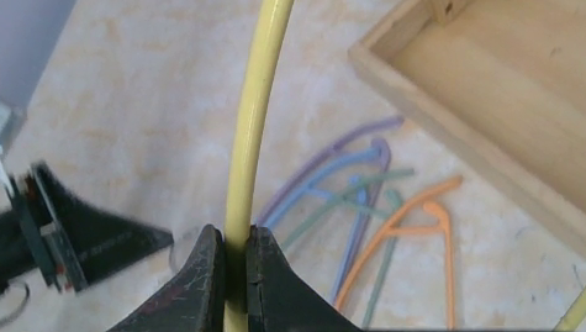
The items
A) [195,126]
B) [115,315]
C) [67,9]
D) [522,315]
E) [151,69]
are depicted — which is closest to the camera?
[522,315]

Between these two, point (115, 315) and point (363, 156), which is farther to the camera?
point (115, 315)

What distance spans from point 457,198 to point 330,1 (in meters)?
0.29

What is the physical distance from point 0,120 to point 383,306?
36.3 centimetres

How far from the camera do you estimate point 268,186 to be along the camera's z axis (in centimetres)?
58.1

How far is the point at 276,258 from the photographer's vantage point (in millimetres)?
114

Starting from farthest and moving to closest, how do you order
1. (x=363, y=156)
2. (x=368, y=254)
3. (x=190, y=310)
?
(x=363, y=156)
(x=368, y=254)
(x=190, y=310)

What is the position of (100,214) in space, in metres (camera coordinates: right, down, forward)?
(-0.147, 0.037, 0.397)

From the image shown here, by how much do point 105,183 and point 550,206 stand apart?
49.8 cm

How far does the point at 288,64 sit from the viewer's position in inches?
24.90

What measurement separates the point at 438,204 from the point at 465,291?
0.272ft

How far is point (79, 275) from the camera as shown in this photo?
379mm

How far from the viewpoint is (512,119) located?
51.0cm

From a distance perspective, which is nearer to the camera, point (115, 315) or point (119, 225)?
point (119, 225)

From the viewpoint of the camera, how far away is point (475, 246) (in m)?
0.49

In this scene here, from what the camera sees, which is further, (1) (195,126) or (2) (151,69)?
(2) (151,69)

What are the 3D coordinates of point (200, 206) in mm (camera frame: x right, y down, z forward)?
(-106, 46, 602)

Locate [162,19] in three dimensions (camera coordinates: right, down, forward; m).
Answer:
(-0.184, -0.206, 0.737)

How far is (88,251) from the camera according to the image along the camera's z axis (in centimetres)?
38.8

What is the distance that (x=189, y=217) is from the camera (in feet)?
1.98

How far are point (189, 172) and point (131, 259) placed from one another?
0.23 metres

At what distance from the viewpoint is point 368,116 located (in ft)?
1.87

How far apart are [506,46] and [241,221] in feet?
1.59
